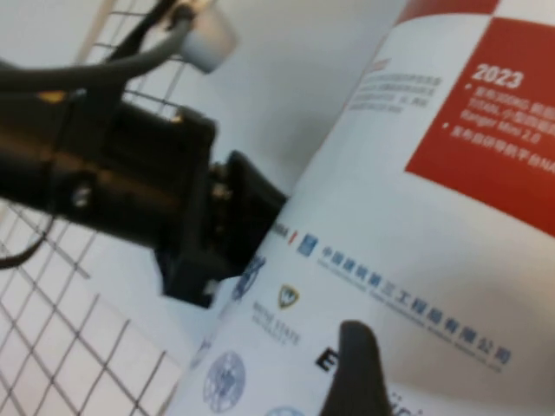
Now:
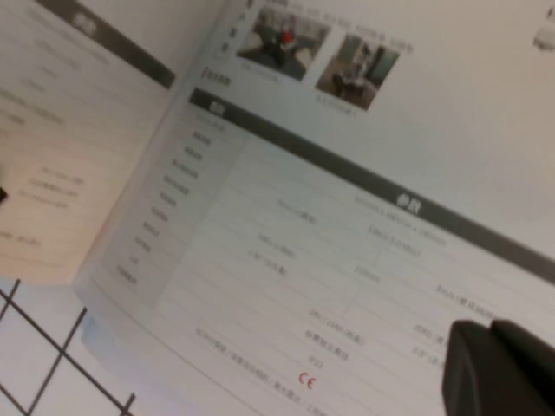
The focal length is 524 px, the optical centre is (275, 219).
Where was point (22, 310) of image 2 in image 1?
out of view
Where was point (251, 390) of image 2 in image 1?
out of view
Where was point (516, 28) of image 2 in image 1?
out of view
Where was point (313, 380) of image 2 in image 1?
out of view
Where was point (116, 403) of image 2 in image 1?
out of view
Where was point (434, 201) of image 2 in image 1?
out of view
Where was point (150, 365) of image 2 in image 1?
out of view
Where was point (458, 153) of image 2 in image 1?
out of view
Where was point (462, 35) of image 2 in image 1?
out of view
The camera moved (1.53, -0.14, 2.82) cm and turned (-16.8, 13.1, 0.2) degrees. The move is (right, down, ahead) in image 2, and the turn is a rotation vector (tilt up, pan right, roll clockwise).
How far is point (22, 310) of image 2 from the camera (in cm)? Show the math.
In image 1: out of view, so can't triangulate
Estimated depth ≈ 28.0 cm
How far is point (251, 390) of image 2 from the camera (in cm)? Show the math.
In image 1: out of view, so can't triangulate
Estimated depth ≈ 20.3 cm
